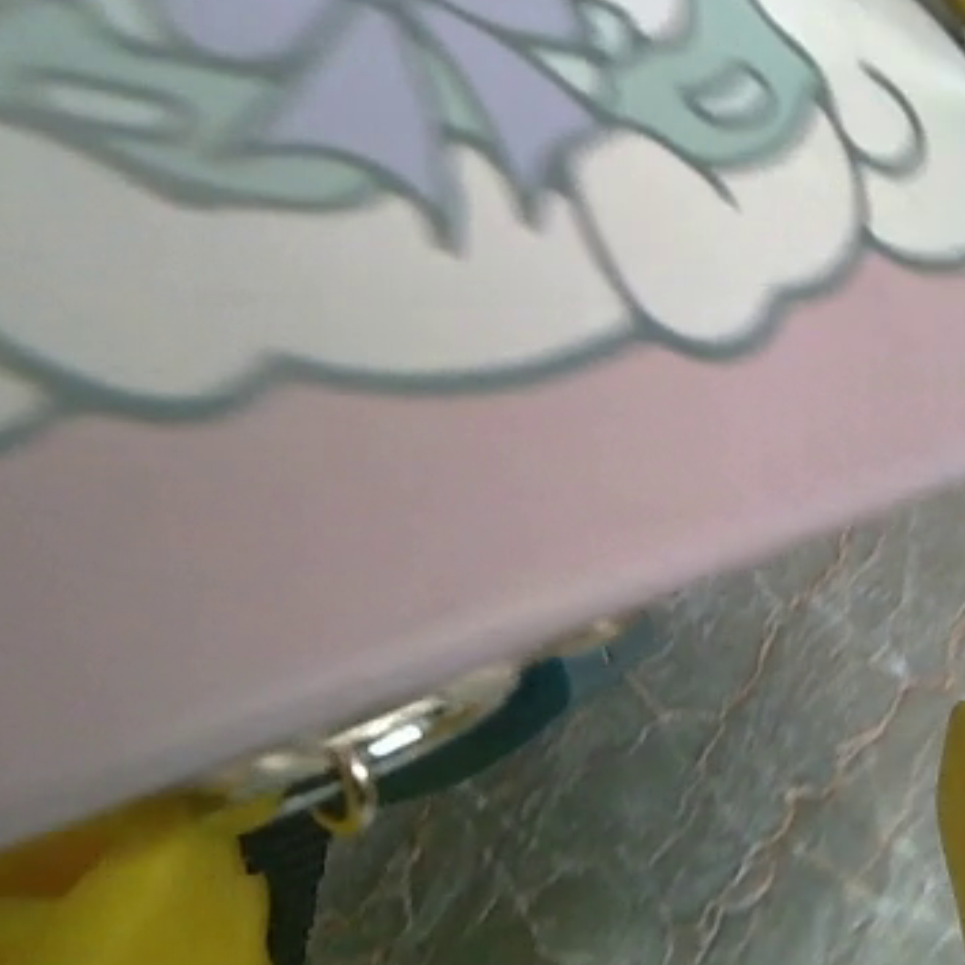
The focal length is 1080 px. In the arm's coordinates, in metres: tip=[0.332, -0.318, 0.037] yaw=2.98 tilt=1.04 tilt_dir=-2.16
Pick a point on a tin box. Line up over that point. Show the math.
Tin box: at (579, 489)
Spot straight below the gripper: (500, 770)
Gap right in the picture ≈ -0.032 m, ignoring height (the point only appears right of the landing spot because of the viewpoint)
Gap up in the picture ≈ 0.005 m
Picture right, in the arm's axes = (cos(yaw), sin(yaw)) = (cos(2.98), sin(2.98)) = (-0.987, 0.161)
Picture up, in the arm's axes = (-sin(yaw), cos(yaw)) = (-0.161, -0.987)
Move = gap right × picture right + gap up × picture up = -0.032 × (-0.987, 0.161) + 0.005 × (-0.161, -0.987) = (0.031, -0.010) m
New position = tip + move = (0.332, -0.318) + (0.031, -0.010) = (0.363, -0.328) m
Length of the move = √(0.031² + (-0.010)²) = 0.033 m
Lined up before the move (within 0.02 m)? 0.033 ≥ 0.02, so no
